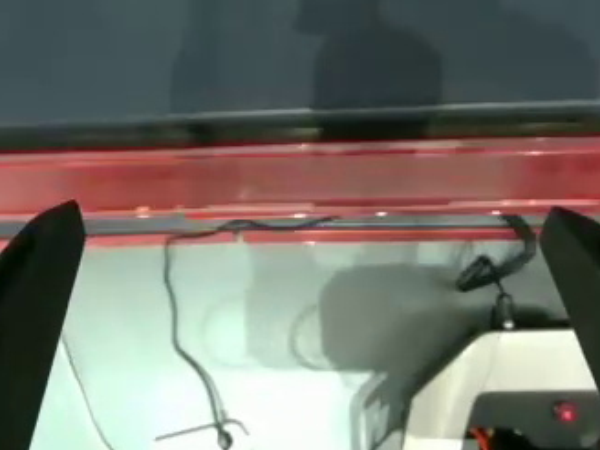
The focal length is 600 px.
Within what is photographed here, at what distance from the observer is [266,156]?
0.650 ft

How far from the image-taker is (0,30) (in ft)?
0.671

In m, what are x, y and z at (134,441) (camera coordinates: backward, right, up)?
(-1.095, -0.312, -0.409)

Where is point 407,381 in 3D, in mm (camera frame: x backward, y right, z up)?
(-1051, 188, -276)

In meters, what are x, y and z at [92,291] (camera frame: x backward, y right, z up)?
(-1.074, -0.381, -0.122)

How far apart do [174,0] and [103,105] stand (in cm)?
4.2

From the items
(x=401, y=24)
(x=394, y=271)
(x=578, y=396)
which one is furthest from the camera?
(x=394, y=271)

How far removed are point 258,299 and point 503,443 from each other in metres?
0.453

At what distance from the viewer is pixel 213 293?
41.60 inches

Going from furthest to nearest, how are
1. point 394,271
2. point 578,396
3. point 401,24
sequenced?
point 394,271 > point 578,396 > point 401,24

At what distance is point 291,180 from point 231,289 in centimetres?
86.4

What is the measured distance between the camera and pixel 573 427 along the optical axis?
2.697ft

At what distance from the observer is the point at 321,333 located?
104.8 cm

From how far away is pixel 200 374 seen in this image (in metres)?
1.070

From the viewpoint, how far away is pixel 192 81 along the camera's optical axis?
0.199 meters

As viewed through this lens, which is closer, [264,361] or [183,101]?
[183,101]

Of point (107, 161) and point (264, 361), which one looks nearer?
point (107, 161)

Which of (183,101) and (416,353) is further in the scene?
(416,353)

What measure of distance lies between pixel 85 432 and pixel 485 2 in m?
1.117

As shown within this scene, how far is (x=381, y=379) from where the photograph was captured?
1.051m

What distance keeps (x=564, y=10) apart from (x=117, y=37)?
14.4 centimetres

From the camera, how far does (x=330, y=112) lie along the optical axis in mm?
197

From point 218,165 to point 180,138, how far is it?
1.6cm
